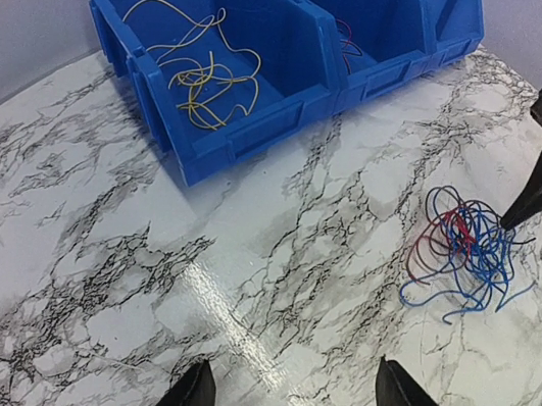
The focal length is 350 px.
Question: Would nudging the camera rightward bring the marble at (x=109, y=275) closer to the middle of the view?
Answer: no

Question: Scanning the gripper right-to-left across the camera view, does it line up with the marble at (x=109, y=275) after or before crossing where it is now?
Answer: after

